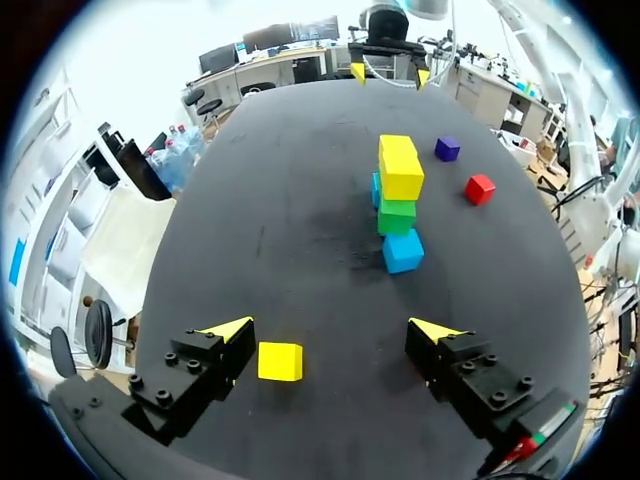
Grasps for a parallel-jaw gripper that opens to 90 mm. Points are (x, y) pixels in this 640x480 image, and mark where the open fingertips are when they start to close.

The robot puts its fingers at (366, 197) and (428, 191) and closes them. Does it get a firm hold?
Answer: Yes

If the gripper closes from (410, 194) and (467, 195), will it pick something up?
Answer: No

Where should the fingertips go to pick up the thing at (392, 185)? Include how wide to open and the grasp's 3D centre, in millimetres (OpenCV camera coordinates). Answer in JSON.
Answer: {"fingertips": [[368, 194], [425, 192]], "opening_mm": 54, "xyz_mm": [61, -46, 177]}

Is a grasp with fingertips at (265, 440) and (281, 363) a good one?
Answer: No

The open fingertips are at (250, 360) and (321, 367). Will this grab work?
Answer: Yes

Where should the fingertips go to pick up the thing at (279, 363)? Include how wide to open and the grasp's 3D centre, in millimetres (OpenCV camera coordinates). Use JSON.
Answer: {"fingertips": [[256, 358], [314, 362]], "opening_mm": 53, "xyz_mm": [-39, 101, 160]}

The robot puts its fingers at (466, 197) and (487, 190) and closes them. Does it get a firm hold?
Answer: Yes

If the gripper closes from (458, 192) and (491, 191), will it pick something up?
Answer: Yes

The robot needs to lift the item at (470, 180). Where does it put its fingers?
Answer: [[460, 180], [491, 209]]

